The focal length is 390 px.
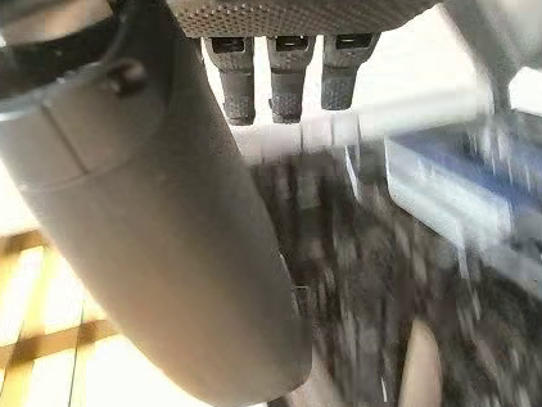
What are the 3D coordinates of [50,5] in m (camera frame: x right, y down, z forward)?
(-0.027, -0.024, 0.045)

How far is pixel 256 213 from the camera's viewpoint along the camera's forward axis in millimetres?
76

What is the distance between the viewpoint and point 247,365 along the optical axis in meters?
0.082

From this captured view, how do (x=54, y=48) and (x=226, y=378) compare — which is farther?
(x=226, y=378)

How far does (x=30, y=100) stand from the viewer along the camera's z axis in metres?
0.044

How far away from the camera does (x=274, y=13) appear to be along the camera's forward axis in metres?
0.070

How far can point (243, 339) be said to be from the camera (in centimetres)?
7.8

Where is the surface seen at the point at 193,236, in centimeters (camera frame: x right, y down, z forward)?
(-1.2, 0.5, 6.1)

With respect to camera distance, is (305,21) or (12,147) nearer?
(12,147)

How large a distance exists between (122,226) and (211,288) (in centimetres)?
2.0

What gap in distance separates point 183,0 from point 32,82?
27 millimetres

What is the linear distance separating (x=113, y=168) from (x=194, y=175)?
12 millimetres

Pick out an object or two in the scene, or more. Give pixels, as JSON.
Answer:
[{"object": "dark wire rack", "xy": [533, 254]}]

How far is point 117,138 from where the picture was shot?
49 millimetres

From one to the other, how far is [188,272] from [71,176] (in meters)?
0.024

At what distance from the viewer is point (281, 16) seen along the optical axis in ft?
0.236

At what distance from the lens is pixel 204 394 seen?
0.088 meters
